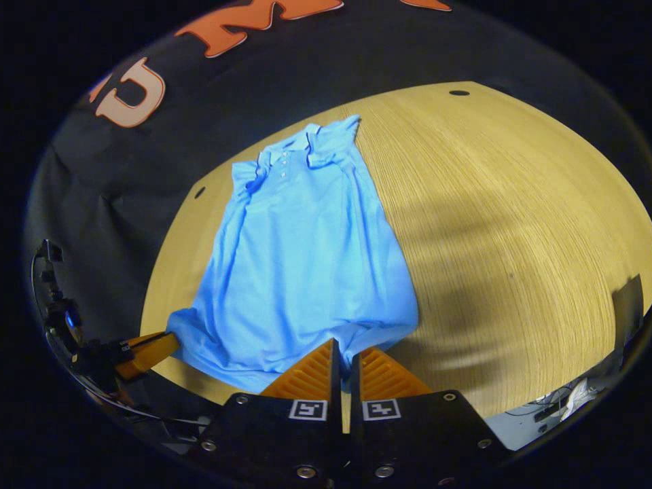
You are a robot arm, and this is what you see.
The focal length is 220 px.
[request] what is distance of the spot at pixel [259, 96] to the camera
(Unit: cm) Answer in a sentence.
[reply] The spot at pixel [259, 96] sits 44.7 centimetres from the camera.
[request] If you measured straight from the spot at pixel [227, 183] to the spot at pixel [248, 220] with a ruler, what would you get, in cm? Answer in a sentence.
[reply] The distance from the spot at pixel [227, 183] to the spot at pixel [248, 220] is 25.5 centimetres.
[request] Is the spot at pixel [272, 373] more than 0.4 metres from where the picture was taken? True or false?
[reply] False
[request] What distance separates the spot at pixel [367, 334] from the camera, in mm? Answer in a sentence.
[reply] Along the camera's viewing axis, the spot at pixel [367, 334] is 139 millimetres out.
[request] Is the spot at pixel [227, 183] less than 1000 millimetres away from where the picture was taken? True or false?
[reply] True
